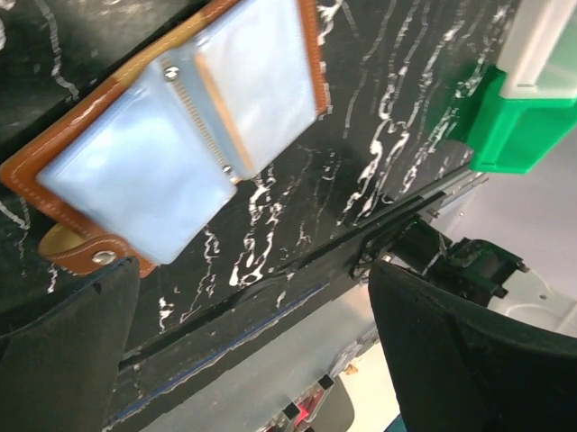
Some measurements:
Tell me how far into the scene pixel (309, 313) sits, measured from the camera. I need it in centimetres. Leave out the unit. 51.3
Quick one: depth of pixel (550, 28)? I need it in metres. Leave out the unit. 0.361
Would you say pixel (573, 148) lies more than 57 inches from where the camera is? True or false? false
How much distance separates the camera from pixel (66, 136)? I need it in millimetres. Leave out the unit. 141
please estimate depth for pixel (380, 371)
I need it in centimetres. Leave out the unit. 115.7
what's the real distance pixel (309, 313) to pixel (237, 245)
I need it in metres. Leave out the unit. 0.255
